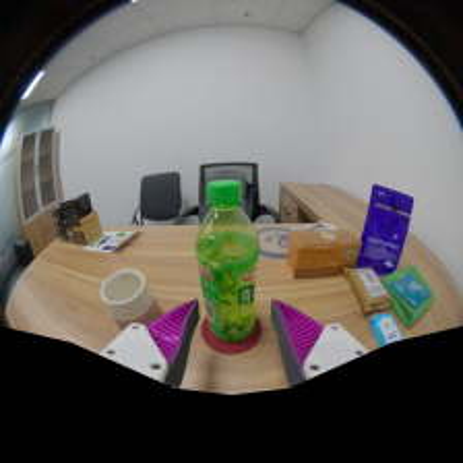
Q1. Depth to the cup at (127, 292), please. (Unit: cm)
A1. 23.9 cm

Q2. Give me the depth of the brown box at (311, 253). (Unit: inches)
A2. 11.8 in

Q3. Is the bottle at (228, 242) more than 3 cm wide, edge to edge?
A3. yes

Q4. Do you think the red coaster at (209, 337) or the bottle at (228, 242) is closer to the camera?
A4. the bottle

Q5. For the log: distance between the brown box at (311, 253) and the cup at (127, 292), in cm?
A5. 31.9 cm

